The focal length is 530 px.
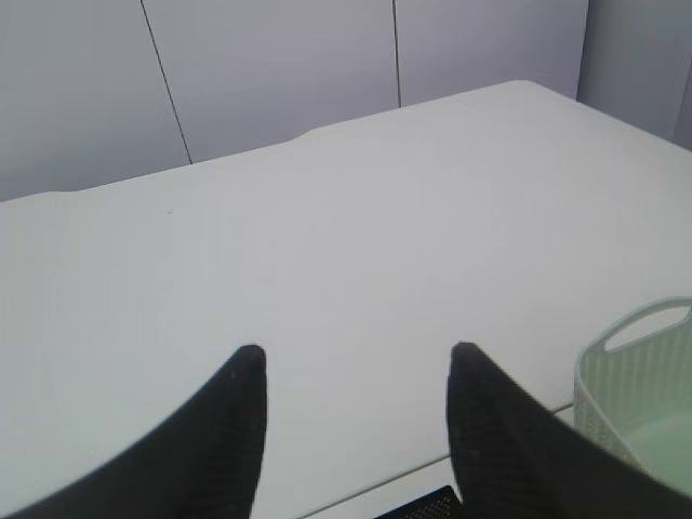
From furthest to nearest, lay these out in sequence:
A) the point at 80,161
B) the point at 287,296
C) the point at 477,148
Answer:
the point at 80,161, the point at 477,148, the point at 287,296

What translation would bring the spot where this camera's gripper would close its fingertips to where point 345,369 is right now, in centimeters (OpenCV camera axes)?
(-0.4, 7.5, 32.1)

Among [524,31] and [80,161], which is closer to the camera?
[80,161]

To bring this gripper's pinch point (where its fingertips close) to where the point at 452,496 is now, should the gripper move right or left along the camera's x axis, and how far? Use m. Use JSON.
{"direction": "right", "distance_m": 0.044}

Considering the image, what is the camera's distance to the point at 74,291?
57.2 cm

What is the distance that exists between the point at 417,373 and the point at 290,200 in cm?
33.0

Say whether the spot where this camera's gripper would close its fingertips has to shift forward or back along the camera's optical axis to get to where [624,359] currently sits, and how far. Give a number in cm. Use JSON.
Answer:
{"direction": "forward", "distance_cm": 21.5}

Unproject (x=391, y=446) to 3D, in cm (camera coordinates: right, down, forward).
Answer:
(3.1, 14.5, 37.9)

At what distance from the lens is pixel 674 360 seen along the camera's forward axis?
0.353 metres

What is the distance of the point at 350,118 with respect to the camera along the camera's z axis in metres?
0.983

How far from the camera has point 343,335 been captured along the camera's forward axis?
0.473m

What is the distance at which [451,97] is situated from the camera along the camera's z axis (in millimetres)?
924

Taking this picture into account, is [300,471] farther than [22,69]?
No

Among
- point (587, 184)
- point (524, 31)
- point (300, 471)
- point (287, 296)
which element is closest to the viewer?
point (300, 471)

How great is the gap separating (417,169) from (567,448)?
2.157 ft

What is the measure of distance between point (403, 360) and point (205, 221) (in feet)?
1.113

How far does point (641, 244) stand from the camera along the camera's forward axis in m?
0.535

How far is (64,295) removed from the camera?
566 mm

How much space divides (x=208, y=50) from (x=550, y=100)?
555 millimetres

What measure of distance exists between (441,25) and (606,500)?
979mm

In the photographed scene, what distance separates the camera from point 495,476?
87mm

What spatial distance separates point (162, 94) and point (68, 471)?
62.3 cm

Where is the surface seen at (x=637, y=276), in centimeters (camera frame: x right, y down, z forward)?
(26.9, 3.3, 49.8)

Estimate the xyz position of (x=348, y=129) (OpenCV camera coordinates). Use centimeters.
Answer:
(0.2, -18.1, 86.0)

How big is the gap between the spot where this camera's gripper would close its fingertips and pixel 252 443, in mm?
27

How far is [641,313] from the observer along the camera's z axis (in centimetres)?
32.4

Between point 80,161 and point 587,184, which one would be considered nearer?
point 587,184
